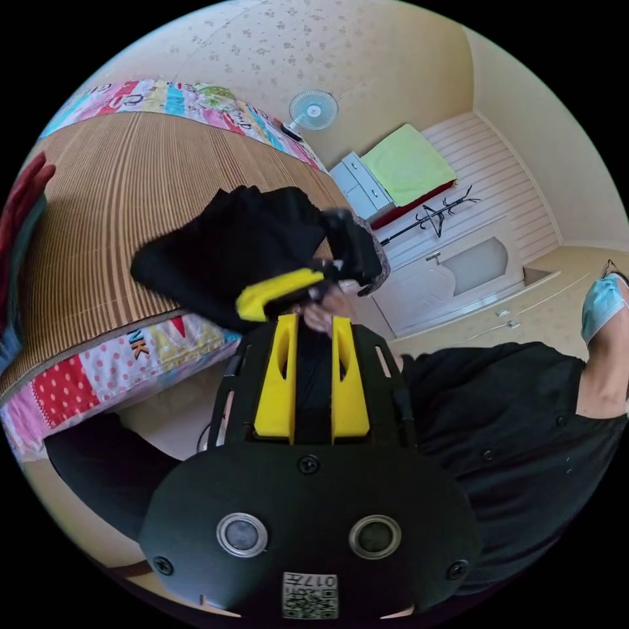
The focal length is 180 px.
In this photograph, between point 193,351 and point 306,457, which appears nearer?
point 306,457

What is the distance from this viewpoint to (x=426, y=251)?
6.818 feet

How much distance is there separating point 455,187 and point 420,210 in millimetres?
620

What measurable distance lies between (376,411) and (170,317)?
0.294m

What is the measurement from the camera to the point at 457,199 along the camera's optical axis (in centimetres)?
162.1

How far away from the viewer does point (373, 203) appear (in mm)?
1905

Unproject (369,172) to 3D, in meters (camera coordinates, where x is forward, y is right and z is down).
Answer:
(1.792, 0.632, -1.823)

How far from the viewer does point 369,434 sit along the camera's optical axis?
2.39 inches

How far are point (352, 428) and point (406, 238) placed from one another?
8.729 feet

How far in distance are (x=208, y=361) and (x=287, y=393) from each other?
347 millimetres

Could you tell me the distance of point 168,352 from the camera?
21.8cm

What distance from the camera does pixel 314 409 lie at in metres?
0.414

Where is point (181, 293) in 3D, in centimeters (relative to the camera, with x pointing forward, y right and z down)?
(22.8, -20.1, -4.1)

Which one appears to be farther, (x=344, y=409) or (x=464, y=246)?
(x=464, y=246)

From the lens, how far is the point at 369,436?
0.197 feet

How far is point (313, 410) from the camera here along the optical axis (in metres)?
0.409

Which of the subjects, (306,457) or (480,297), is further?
(480,297)
